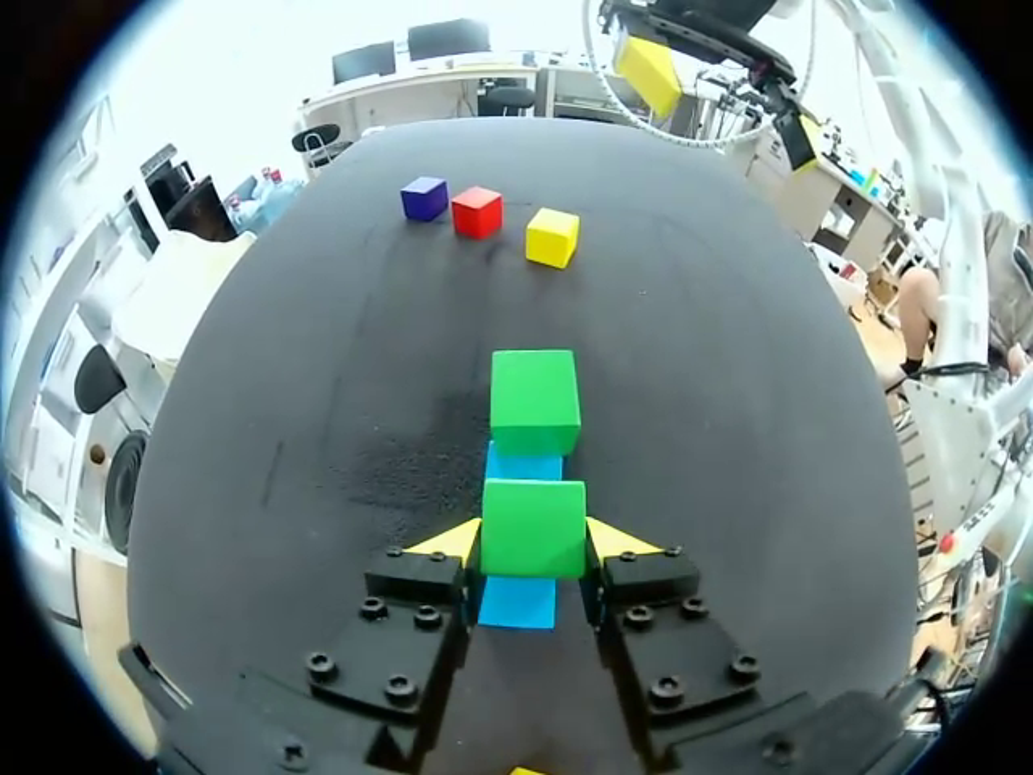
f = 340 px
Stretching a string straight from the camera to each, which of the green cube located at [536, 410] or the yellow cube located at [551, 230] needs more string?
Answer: The yellow cube.
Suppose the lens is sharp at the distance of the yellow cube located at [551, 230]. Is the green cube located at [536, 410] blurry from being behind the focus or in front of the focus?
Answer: In front of the focus.
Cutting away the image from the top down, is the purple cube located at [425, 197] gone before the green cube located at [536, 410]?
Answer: Yes.
